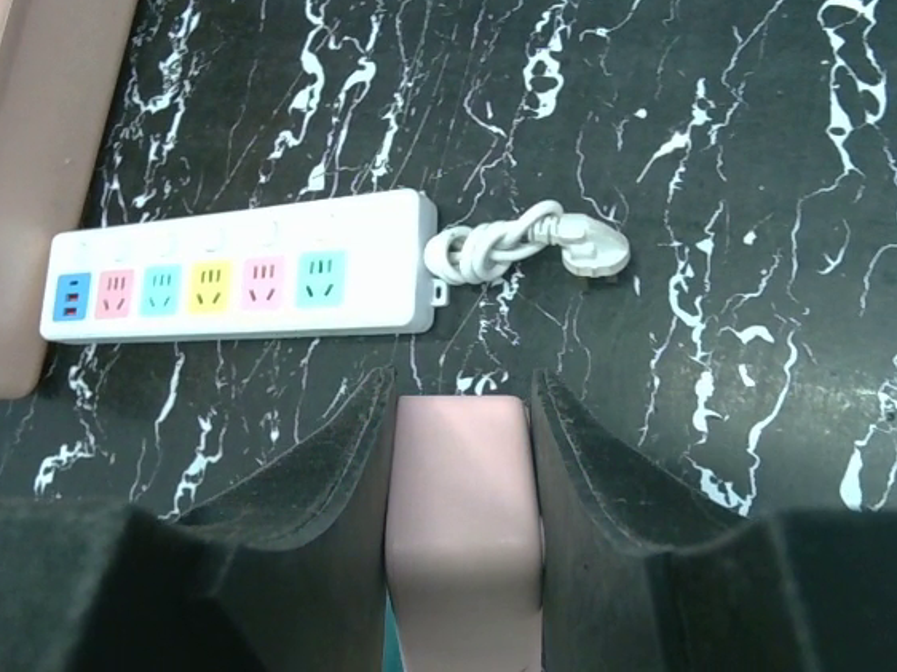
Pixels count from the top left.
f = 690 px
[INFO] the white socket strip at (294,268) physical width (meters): 0.080
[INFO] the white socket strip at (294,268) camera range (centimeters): 41.0
